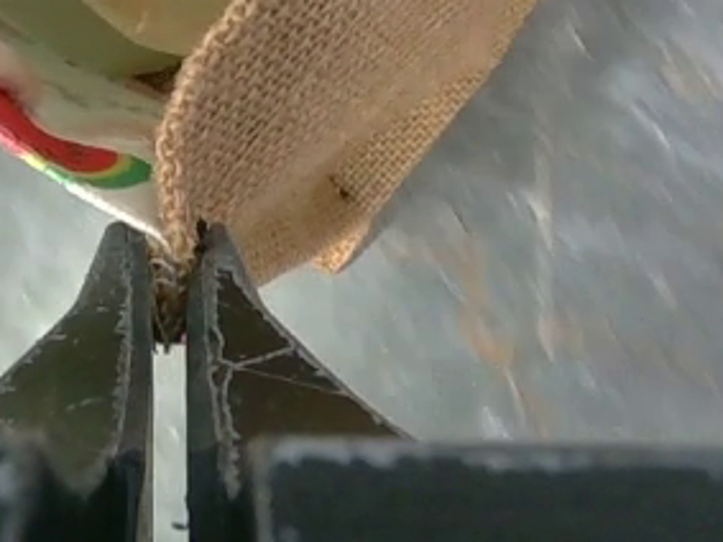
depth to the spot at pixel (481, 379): 27 cm.
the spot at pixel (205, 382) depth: 9 cm.
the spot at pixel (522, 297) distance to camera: 27 cm.
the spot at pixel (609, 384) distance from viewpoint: 27 cm.
